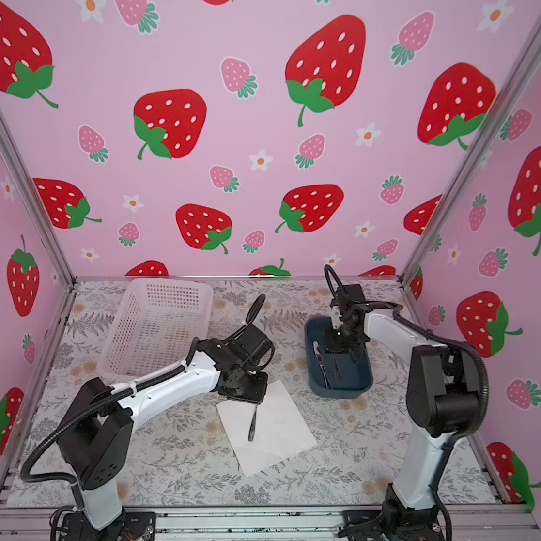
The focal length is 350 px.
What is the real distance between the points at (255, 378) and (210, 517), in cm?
32.6
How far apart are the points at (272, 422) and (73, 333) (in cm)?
65.8
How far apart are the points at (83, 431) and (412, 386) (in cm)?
50.4
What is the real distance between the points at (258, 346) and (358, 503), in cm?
44.9
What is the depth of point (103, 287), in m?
1.227
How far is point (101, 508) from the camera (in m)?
0.599
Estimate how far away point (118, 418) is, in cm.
45.3
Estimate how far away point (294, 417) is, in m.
0.921
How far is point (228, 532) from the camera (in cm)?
76.5
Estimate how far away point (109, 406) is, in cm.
50.0
